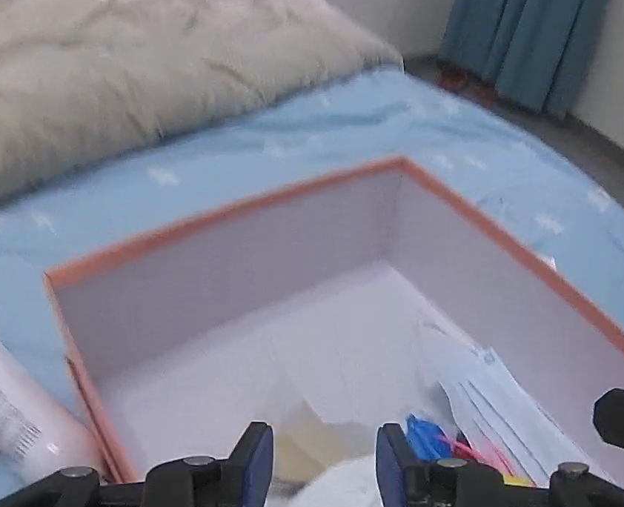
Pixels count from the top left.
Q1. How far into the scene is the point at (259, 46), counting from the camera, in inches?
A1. approximately 31.1 in

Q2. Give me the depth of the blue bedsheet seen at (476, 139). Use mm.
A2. approximately 754 mm

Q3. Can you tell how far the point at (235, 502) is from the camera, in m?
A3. approximately 0.095 m

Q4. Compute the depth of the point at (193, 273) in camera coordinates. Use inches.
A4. approximately 15.6 in

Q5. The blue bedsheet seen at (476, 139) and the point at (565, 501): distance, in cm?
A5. approximately 72.8 cm

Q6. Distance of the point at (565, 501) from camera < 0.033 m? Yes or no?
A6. no

